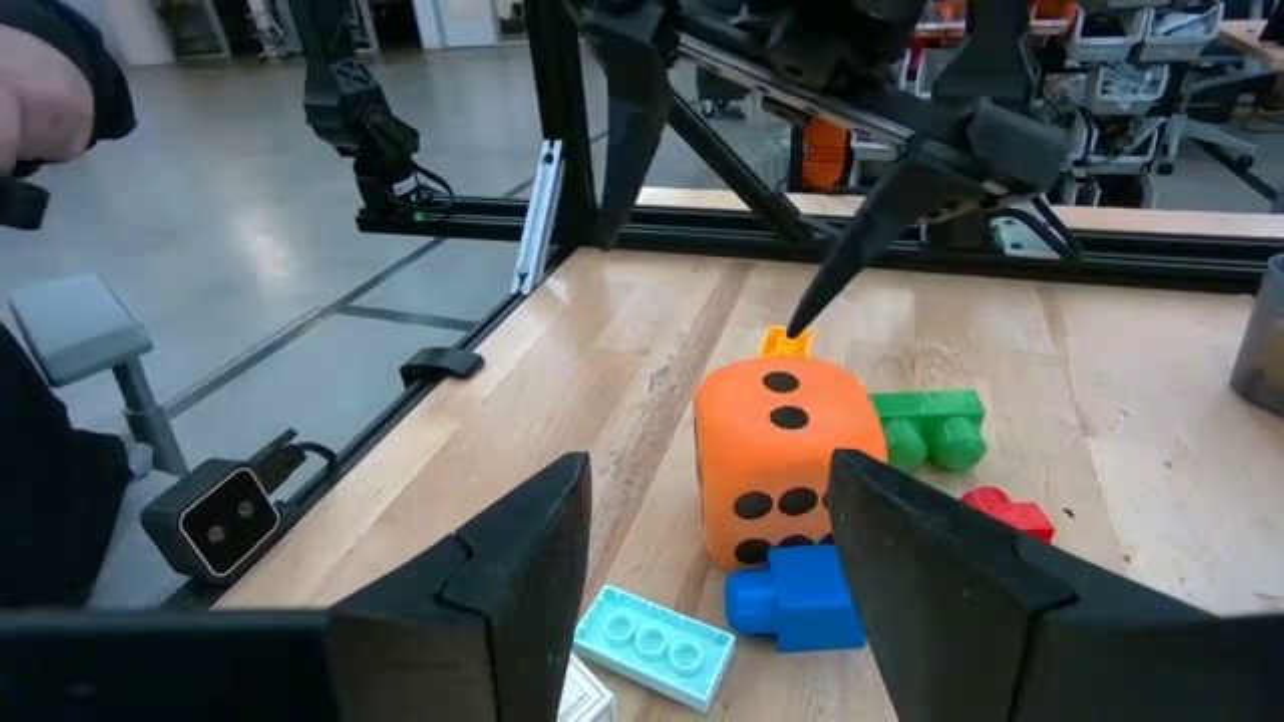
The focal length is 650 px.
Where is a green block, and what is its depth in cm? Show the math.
Location: (929, 420)
Edge pixels: (928, 393), (930, 459)
Size in pixels = √((930 - 928)² + (459 - 393)²) = 66 px
Real size ≈ 3.7 cm
Depth = focal length × real size / size in pixels = 650 × 3.7 / 66 = 36.4 cm
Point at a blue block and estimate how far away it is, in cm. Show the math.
Location: (787, 600)
Edge pixels: (789, 549), (797, 651)
Size in pixels = √((797 - 789)² + (651 - 549)²) = 102 px
Real size ≈ 4.1 cm
Depth = focal length × real size / size in pixels = 650 × 4.1 / 102 = 26.1 cm
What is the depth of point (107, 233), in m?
3.331
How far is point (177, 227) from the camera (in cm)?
333.1
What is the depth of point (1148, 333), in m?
0.458
